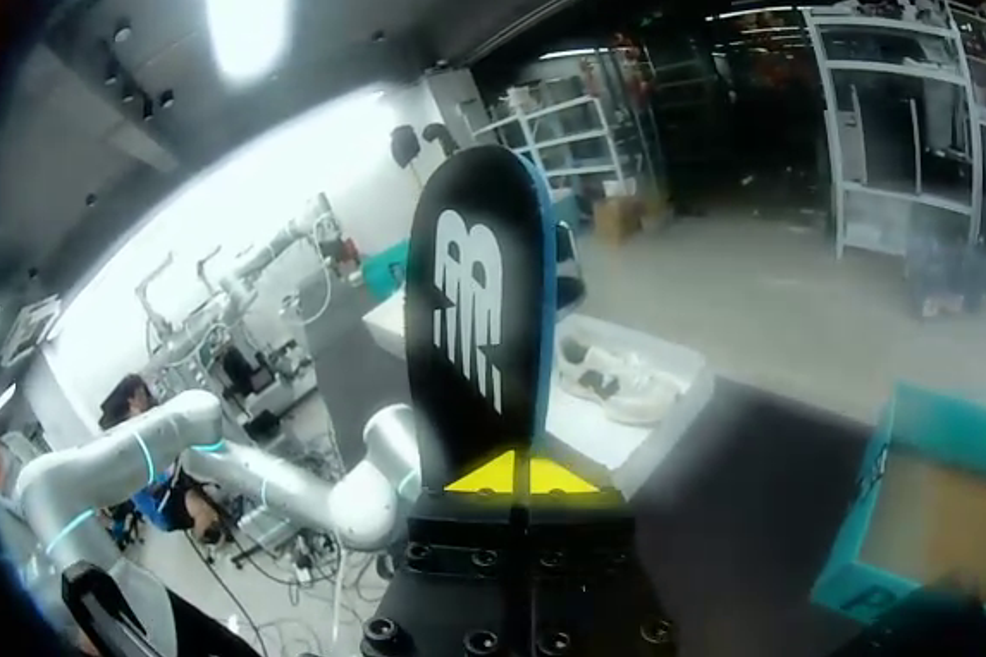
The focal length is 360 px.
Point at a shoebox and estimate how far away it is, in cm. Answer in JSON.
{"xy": [616, 217], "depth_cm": 315.8}
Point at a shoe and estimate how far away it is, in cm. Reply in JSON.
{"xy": [635, 394], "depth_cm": 62.4}
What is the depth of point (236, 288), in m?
1.01
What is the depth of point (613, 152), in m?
3.03
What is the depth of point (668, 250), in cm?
289.1
